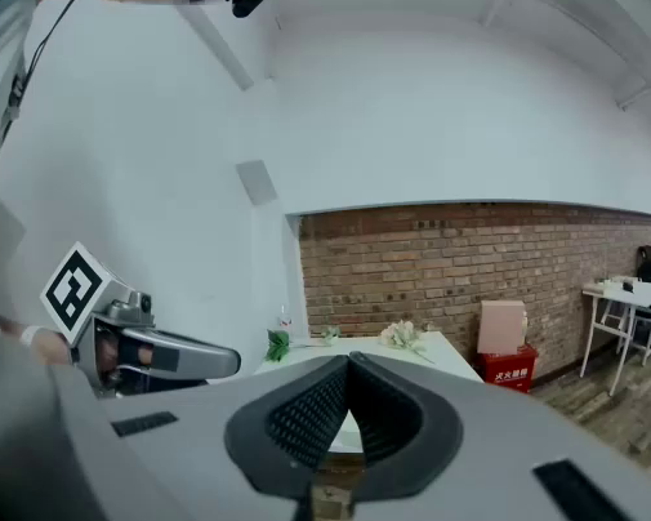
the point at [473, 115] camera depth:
830 millimeters
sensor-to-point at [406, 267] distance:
1072 millimeters
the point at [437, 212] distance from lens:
1026 millimeters
